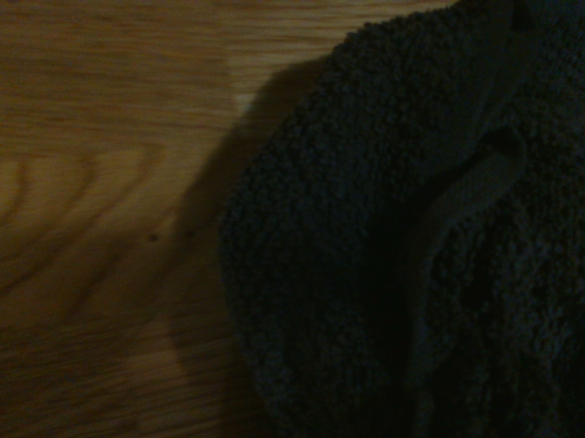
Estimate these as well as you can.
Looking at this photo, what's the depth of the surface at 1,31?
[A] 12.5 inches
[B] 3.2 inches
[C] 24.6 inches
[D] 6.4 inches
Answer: D
